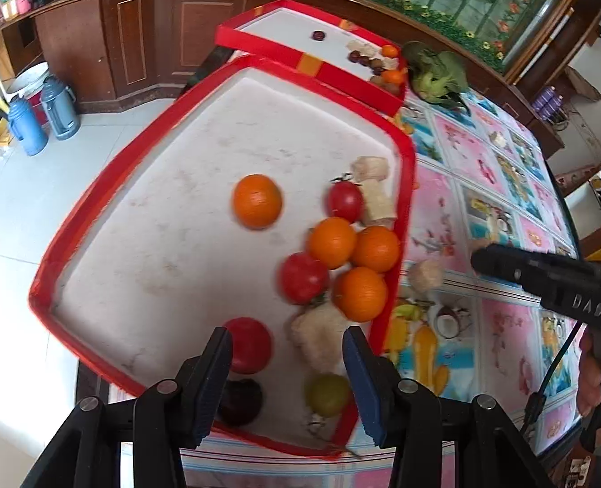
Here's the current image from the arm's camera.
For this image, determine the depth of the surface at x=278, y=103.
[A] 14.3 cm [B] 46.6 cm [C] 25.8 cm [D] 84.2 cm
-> [C]
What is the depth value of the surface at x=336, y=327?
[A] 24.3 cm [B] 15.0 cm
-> [B]
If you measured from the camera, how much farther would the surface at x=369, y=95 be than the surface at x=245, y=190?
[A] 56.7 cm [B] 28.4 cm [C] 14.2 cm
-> [C]
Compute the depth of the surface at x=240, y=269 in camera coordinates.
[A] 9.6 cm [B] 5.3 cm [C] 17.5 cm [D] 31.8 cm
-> [C]
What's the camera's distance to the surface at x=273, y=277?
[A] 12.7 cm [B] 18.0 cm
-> [B]
